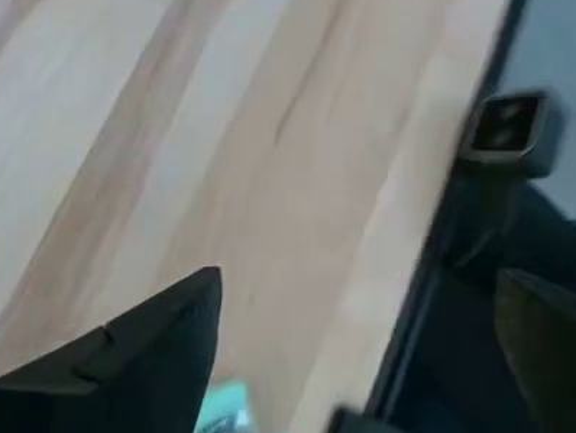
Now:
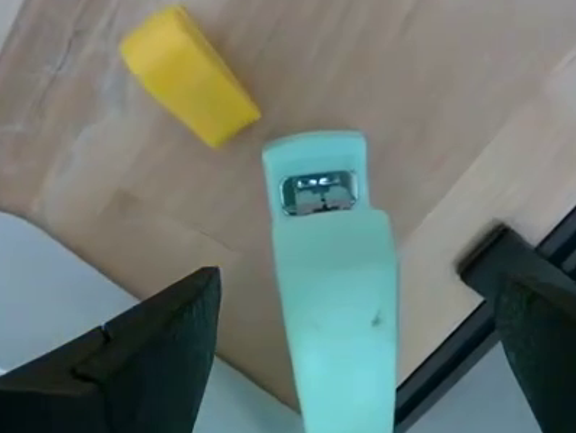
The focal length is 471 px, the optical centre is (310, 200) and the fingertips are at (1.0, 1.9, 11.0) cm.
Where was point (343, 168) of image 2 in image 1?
[229, 413]
